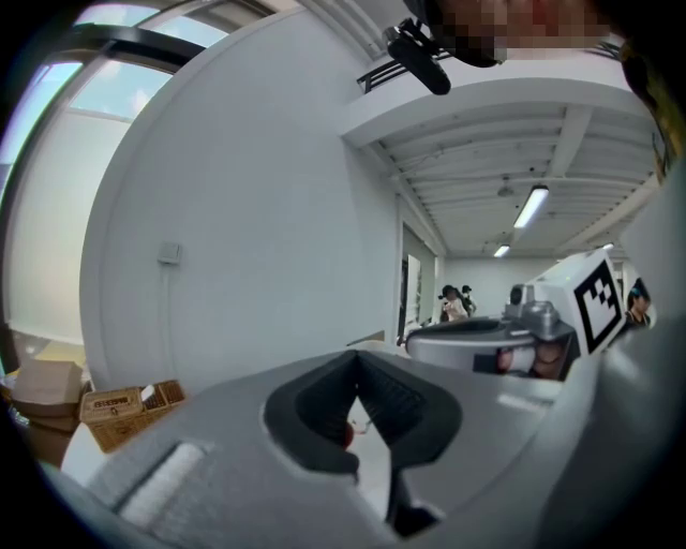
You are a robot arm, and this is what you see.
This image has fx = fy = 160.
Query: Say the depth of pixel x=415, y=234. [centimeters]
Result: About 297.0 cm
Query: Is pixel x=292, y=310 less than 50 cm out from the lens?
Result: Nope
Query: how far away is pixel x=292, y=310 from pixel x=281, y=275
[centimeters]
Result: About 20.7 cm
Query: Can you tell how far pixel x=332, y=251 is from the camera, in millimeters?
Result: About 1097 mm
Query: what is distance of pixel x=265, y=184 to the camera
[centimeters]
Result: About 70.3 cm
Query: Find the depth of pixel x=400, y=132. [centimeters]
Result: About 121.0 cm
